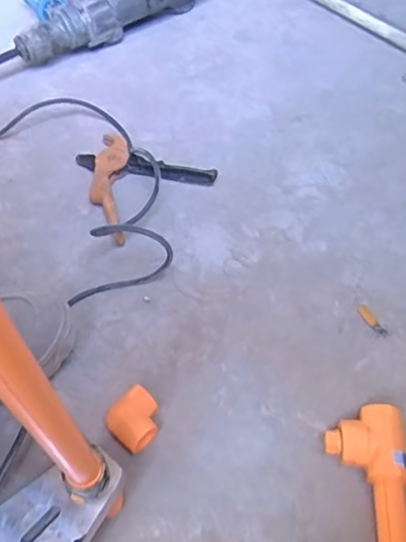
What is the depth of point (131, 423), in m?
0.496
